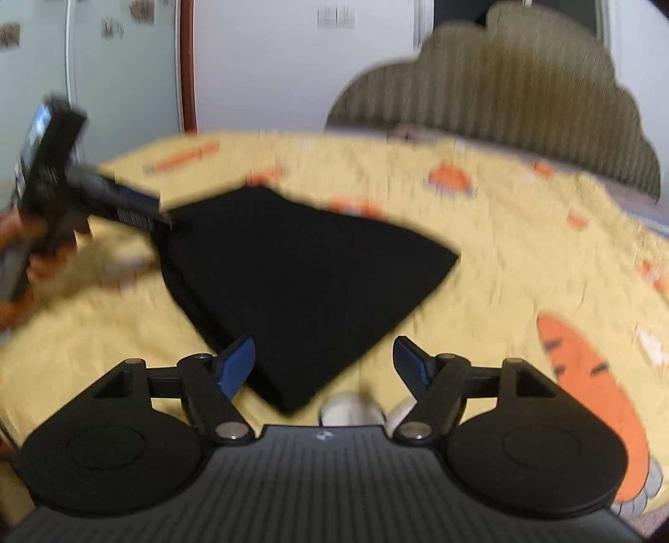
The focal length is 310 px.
the spot at pixel <363, 143> distance to camera: 75 centimeters.
straight-line distance the spot at pixel <63, 345> to the spot at pixel <297, 485>: 26 centimeters.
camera range to the spot at pixel <554, 156>: 117 centimeters.
farther target (the spot at pixel <97, 235>, the spot at pixel <63, 345>): The spot at pixel <97, 235>.
